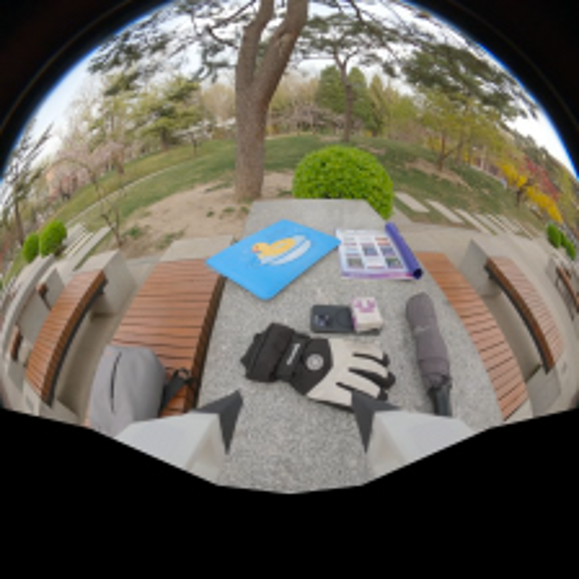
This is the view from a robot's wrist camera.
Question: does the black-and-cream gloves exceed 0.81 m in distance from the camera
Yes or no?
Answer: No.

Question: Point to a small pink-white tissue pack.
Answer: (368, 314)

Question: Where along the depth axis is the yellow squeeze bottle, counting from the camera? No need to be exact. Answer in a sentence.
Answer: I can't answer that: there isn't a yellow squeeze bottle in the photo.

